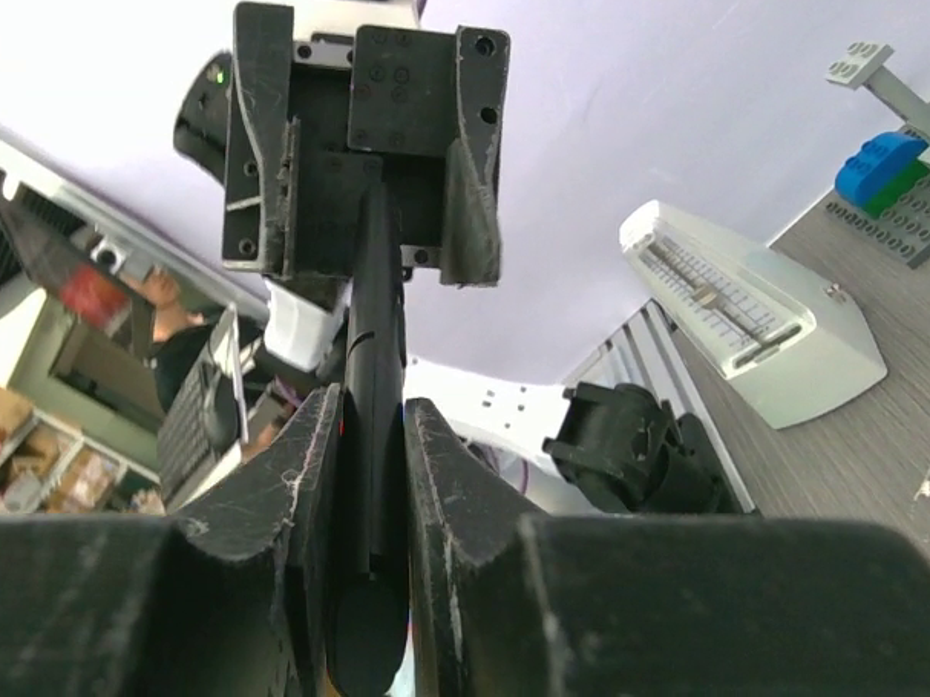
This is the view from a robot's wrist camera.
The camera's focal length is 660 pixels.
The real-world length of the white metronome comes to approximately 8 inches.
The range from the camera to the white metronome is 19 inches.
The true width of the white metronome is 4 inches.
